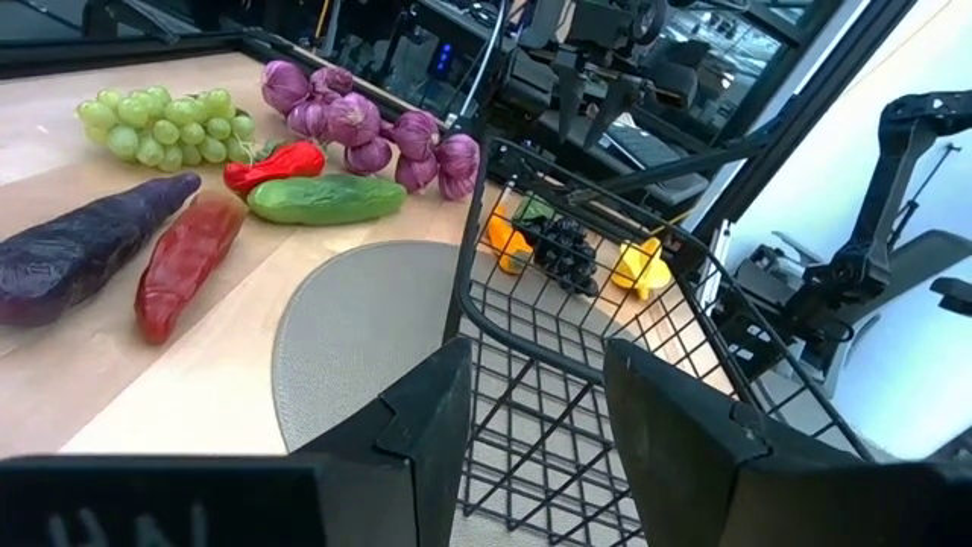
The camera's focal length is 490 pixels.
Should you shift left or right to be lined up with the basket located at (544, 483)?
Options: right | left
right

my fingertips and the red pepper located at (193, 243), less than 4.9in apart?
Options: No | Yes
No

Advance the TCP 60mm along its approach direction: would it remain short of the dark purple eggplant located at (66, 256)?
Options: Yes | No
Yes

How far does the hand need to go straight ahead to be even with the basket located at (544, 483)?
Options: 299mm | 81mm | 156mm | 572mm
156mm

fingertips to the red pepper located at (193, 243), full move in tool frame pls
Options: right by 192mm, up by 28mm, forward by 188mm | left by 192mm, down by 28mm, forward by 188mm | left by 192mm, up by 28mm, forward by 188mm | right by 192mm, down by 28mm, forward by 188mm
left by 192mm, down by 28mm, forward by 188mm

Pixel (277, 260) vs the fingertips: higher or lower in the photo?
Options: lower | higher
higher

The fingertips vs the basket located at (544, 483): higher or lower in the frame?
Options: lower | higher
higher

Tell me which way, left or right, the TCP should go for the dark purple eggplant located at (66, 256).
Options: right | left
left

